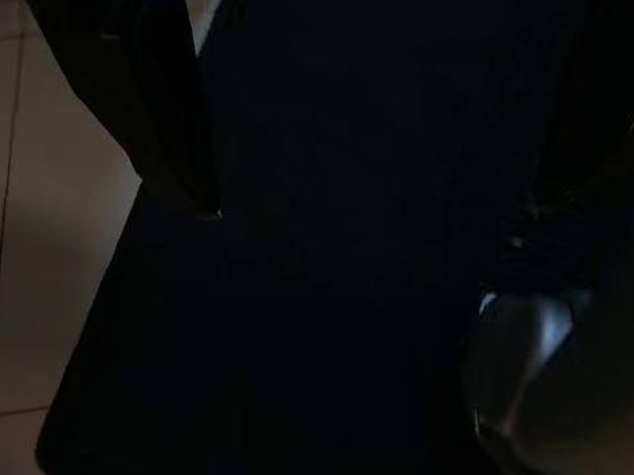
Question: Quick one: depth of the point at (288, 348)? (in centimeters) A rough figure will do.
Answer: ~64 cm.

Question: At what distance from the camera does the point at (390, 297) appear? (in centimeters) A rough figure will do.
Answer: ~66 cm.

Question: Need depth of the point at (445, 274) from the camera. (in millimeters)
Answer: ~667 mm.

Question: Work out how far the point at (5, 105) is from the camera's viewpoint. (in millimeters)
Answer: ~847 mm.

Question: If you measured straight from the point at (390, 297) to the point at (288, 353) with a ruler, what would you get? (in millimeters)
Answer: ~147 mm.

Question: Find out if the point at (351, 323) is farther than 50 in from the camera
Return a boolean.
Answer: False

